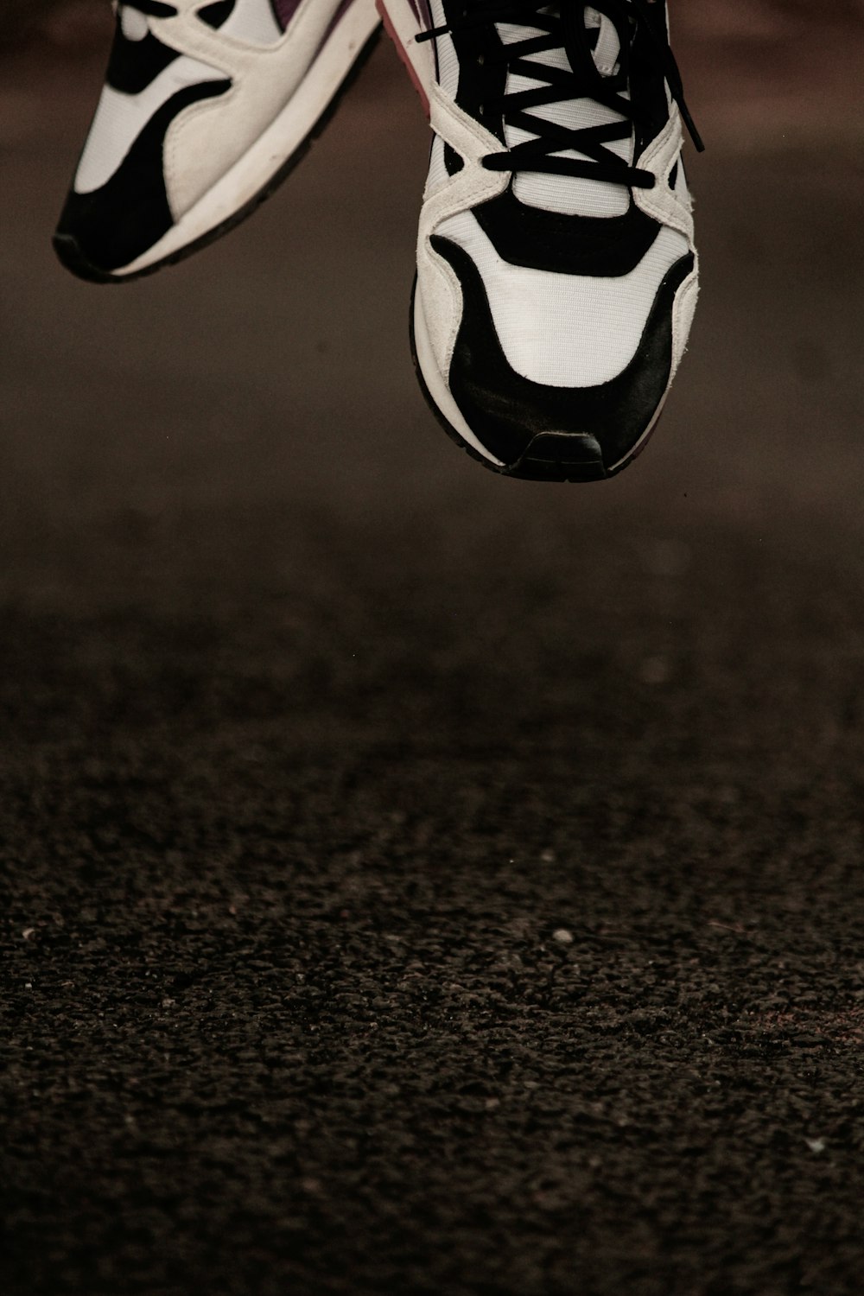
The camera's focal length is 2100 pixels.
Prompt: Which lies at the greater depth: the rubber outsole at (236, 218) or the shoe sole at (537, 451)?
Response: the rubber outsole

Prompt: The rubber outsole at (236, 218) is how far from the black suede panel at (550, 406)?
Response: 20.4cm

